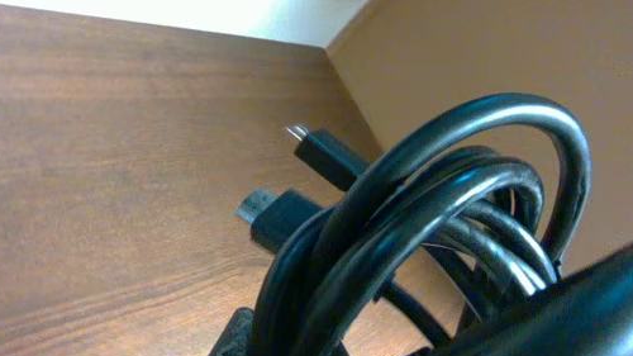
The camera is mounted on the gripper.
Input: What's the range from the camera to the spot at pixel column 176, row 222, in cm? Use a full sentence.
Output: From the lens, the spot at pixel column 176, row 222 is about 48.9cm away.
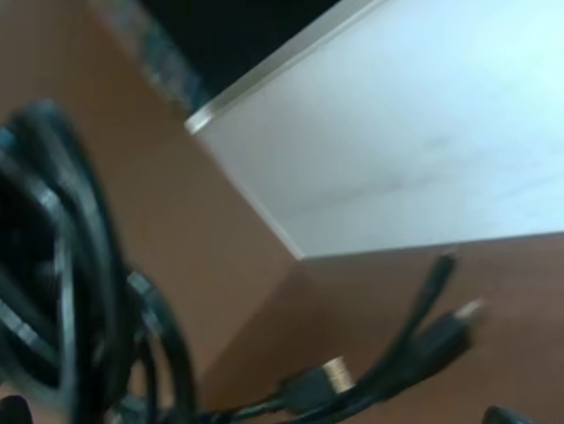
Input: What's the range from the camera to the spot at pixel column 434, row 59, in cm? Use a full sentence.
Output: From the lens, the spot at pixel column 434, row 59 is about 65.9cm away.
